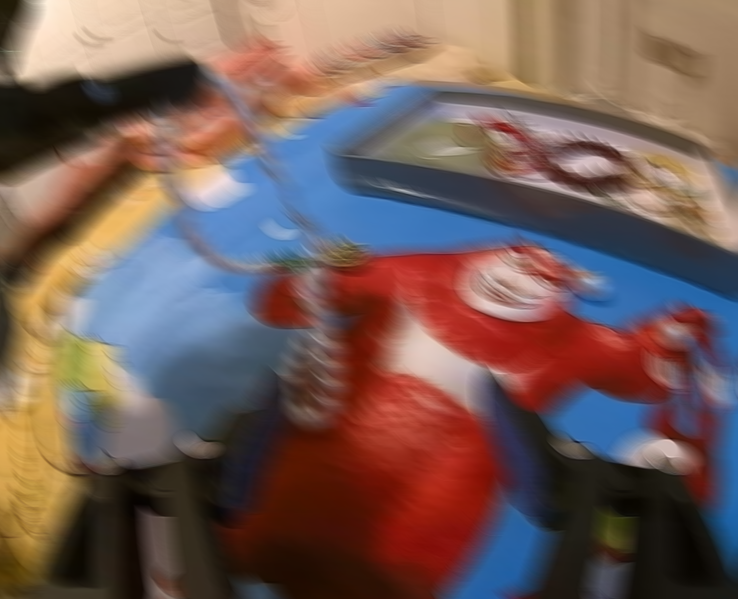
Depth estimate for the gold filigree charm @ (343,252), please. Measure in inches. around 7.8 in
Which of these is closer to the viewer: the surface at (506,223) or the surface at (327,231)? the surface at (506,223)
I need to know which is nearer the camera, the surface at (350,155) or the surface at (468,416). the surface at (468,416)
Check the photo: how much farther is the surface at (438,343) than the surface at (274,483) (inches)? around 1.0 in
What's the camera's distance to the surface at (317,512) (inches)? around 4.3 in
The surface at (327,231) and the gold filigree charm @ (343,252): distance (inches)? around 1.3 in
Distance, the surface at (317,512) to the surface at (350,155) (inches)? around 8.3 in
